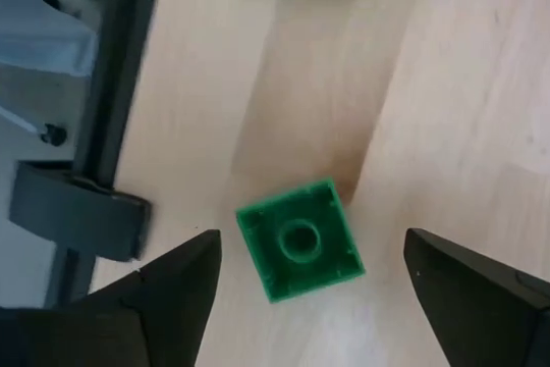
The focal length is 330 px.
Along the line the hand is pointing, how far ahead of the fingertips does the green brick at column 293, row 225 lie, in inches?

Approx. 0.2 in.

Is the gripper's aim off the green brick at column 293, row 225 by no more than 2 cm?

yes

